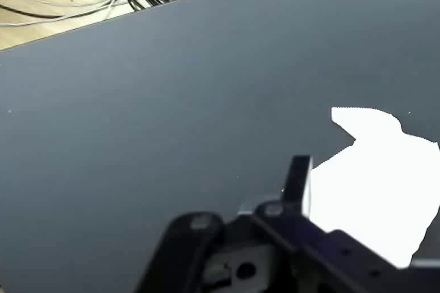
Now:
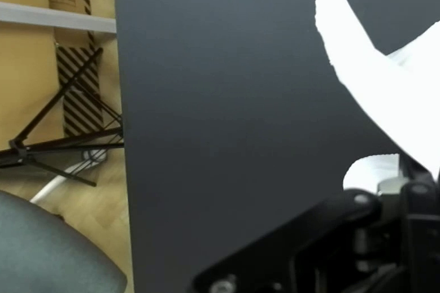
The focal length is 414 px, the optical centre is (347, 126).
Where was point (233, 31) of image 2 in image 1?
[121, 231]
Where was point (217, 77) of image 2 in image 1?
[120, 275]
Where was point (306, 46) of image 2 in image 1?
hidden
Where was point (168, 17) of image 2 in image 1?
[47, 240]
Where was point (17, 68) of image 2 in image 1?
out of view
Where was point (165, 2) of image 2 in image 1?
[38, 227]
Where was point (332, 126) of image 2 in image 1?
hidden
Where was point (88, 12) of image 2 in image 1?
out of view
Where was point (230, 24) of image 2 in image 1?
[116, 226]
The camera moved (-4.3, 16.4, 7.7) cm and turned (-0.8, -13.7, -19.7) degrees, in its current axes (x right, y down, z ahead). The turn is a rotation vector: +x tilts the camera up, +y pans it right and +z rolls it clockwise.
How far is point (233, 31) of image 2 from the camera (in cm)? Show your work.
Match in image 1: (121, 231)
Lens distortion: small
With the camera's turn undone = (121, 231) rotated by (0.8, 13.7, 19.7) degrees = (217, 157)
Shift in y = 157 - 31 = 126 px
Pixels from centre = 157 - 126 = 31 px
Depth = (focal length * move down - pixels from centre * move ahead) / shift = (414 * 16.4 - 31 * 7.7) / 126 = (6789.6 - 238.7) / 126 = 6550.9 / 126 = 52.0 cm
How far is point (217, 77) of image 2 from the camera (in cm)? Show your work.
Match in image 1: (120, 275)
Lens distortion: small
With the camera's turn undone = (120, 275) rotated by (0.8, 13.7, 19.7) degrees = (204, 193)
Shift in y = 193 - 77 = 116 px
Pixels from centre = 193 - 126 = 67 px
Depth = (focal length * move down - pixels from centre * move ahead) / shift = (414 * 16.4 - 67 * 7.7) / 116 = (6789.6 - 515.9) / 116 = 6273.7 / 116 = 54.1 cm
